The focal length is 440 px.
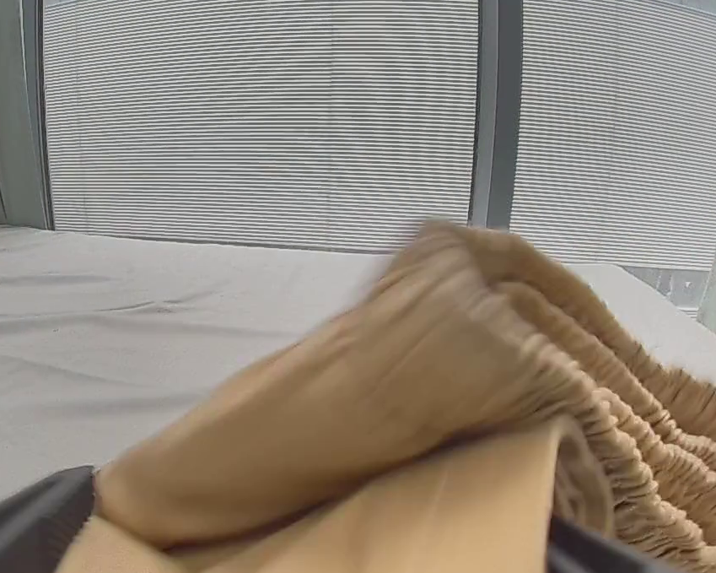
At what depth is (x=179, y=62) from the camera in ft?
3.577

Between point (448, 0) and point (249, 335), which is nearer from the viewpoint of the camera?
point (249, 335)

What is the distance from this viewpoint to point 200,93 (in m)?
1.118

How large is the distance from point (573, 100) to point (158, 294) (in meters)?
1.079

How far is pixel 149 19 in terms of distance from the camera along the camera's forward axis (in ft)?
3.435

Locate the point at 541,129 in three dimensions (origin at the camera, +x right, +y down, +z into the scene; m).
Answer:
(0.478, -0.384, 1.057)

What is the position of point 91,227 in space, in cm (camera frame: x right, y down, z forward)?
(-85.3, -18.4, 123.0)

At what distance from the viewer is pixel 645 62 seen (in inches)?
38.71

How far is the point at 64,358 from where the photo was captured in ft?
1.642

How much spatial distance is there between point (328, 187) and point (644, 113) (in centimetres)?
88.3

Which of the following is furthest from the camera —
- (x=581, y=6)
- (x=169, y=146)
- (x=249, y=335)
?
(x=169, y=146)

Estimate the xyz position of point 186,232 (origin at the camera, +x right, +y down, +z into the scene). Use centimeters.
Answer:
(-51.0, -16.0, 123.5)

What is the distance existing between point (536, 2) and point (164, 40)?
1.028m

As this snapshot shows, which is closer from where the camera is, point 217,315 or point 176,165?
point 217,315

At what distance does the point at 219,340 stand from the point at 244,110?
0.788 meters

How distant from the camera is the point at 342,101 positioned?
1136mm

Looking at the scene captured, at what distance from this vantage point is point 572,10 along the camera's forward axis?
0.956 m

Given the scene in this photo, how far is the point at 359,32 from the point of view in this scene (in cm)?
107.8

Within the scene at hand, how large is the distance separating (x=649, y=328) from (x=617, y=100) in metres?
0.622

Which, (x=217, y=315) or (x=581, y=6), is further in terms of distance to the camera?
(x=581, y=6)

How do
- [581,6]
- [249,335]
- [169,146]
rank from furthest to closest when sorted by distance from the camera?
[169,146]
[581,6]
[249,335]

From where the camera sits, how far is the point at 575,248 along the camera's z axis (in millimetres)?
1150

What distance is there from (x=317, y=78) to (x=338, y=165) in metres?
0.247
